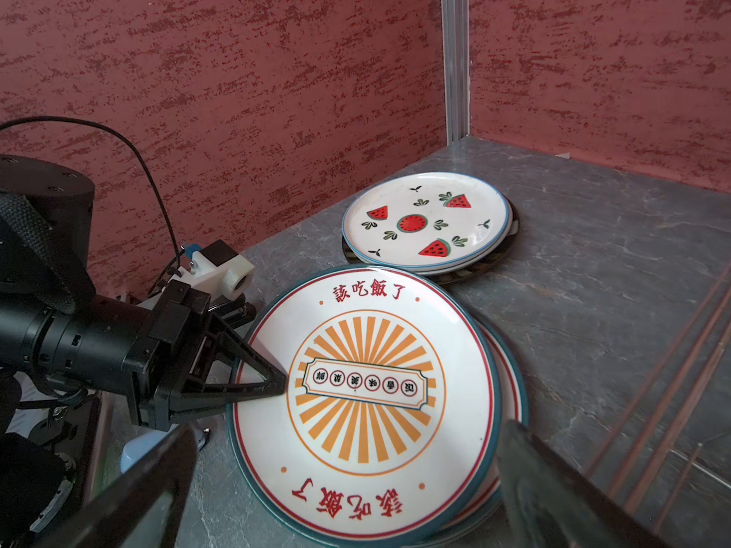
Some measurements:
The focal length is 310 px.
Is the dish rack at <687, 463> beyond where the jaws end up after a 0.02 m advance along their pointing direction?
yes
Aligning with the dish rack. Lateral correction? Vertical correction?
right 0.219 m, down 0.104 m
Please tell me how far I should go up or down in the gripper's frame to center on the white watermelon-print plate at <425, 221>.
down 0.046 m
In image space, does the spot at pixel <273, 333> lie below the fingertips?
no
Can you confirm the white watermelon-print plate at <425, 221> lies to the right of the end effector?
yes
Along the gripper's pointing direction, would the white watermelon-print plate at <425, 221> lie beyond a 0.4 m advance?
no
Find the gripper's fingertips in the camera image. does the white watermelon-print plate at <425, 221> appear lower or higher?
higher
